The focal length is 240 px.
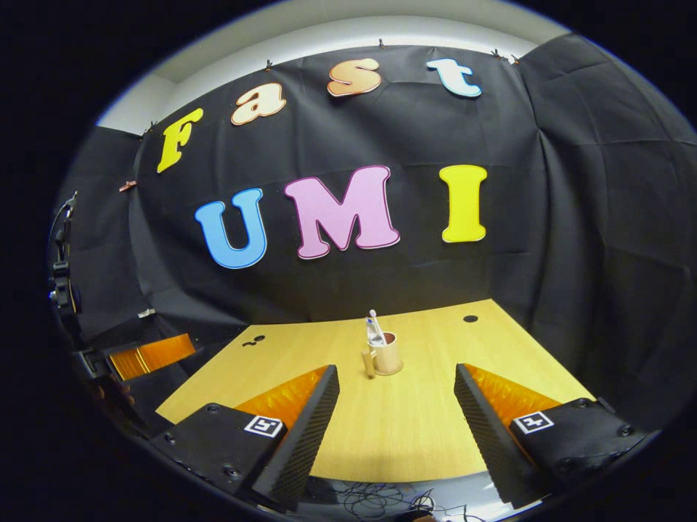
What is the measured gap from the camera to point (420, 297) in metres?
0.844

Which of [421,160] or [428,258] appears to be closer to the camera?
[421,160]

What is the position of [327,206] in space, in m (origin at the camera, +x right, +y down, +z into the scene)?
(-0.074, -0.205, 0.753)

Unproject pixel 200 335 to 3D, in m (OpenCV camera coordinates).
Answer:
(-0.761, 0.400, 0.934)

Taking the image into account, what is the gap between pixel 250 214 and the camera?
0.778m

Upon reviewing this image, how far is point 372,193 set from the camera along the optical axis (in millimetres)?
730

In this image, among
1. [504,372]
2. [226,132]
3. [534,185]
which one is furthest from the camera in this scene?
[226,132]

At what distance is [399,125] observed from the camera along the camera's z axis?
2.158 ft

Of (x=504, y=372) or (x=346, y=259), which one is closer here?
(x=504, y=372)

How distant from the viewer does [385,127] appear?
66.7 cm

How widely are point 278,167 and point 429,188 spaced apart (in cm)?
52.5

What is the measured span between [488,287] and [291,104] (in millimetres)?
1113

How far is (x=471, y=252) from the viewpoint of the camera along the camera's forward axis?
2.478 ft

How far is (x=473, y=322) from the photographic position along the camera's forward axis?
675 millimetres

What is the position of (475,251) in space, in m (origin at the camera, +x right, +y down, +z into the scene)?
(0.453, -0.040, 0.752)

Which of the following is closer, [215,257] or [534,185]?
[534,185]

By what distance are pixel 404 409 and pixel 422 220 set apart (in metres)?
0.642

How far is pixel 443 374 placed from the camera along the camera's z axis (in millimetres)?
477

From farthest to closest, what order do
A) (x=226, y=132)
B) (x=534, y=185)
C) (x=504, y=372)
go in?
(x=226, y=132), (x=534, y=185), (x=504, y=372)

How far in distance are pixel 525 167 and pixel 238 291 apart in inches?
50.82

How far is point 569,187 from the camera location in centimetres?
51.5

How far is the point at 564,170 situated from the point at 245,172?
46.77 inches

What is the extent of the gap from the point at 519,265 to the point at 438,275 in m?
0.338
